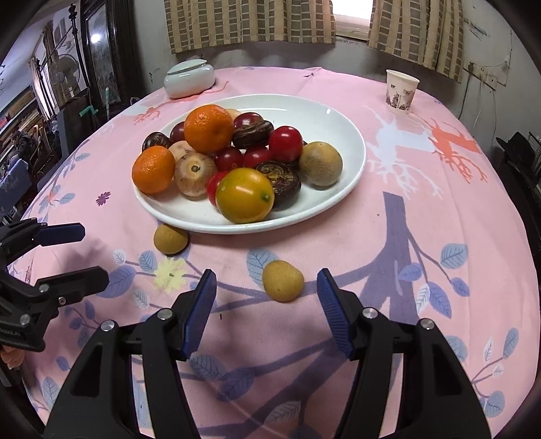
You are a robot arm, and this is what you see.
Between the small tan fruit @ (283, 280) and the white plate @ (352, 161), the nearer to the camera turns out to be the small tan fruit.
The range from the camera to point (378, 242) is 15.5 cm.
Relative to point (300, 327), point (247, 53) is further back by 73.0 cm.
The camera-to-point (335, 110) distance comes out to 23.5 cm.
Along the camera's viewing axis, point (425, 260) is 13.9 cm out.
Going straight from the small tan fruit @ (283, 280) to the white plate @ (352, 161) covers 13.3 cm.
